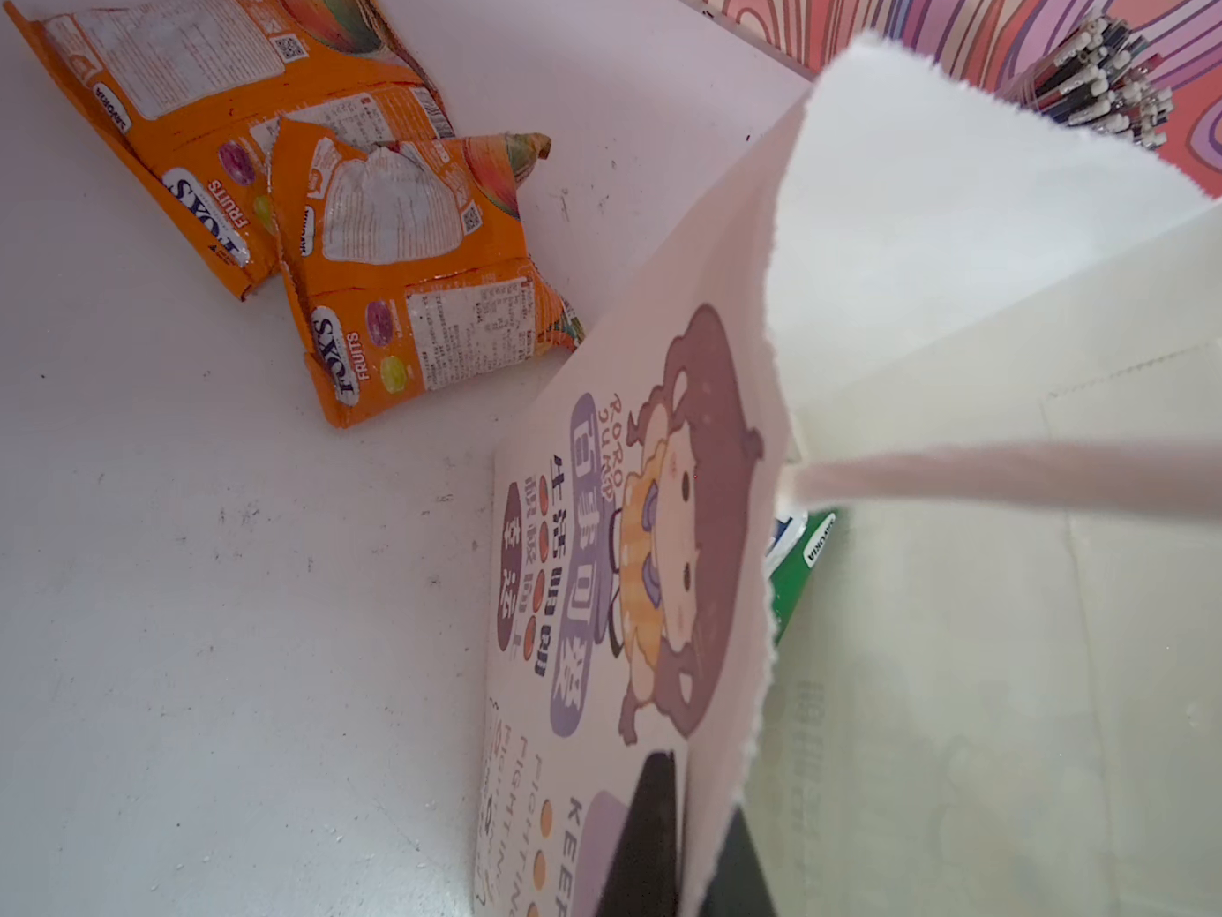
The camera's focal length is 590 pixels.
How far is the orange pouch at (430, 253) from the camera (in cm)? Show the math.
Physical size ≈ 10.7 cm
Endpoints: (284, 279), (524, 238)
Apparent size = sqrt((524 - 284)^2 + (279 - 238)^2) = 243 px
Distance = focal length * physical size / apparent size = 590 * 10.7 / 243 = 26.0 cm
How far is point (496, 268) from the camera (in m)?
0.278
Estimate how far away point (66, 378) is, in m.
0.245
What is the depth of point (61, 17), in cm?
25.6
